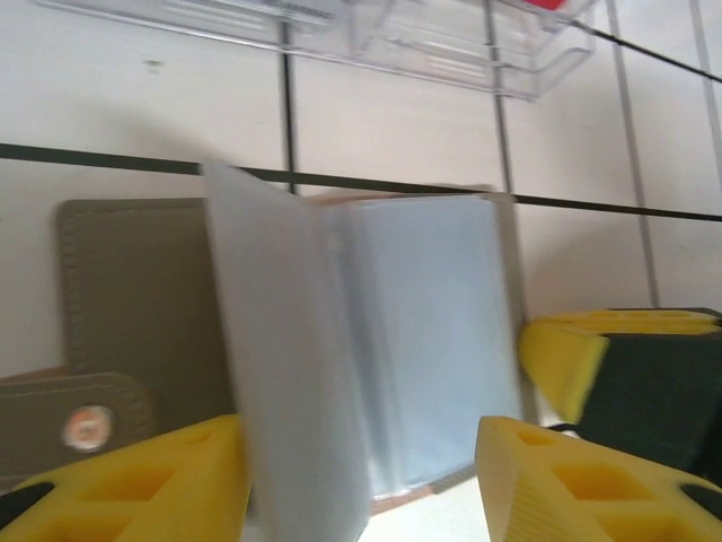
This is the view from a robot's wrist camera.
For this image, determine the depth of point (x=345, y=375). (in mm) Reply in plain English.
About 140 millimeters from the camera.

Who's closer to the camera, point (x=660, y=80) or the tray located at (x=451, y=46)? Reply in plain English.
The tray located at (x=451, y=46) is nearer the lens.

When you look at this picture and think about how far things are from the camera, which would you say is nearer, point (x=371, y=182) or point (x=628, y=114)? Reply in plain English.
It's point (x=371, y=182).

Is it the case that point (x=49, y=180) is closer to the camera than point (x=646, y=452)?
yes

